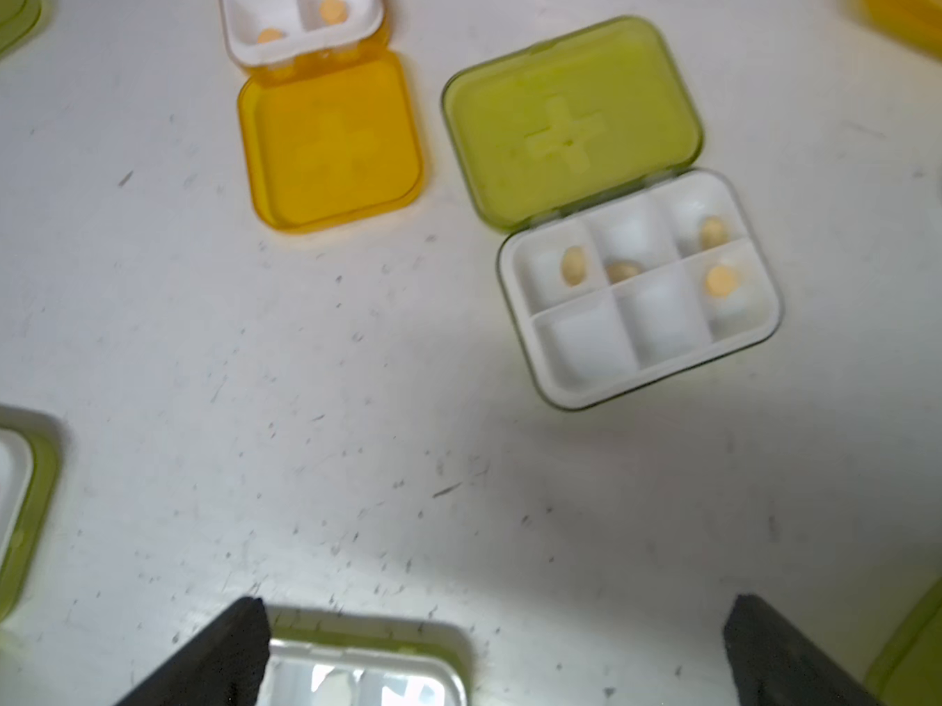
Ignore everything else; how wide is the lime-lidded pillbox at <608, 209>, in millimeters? I'd put it at 90 millimeters.
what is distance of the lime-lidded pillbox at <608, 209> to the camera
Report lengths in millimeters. It's roughly 191 millimeters from the lens.
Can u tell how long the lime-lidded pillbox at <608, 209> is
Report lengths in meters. It measures roughly 0.148 meters.
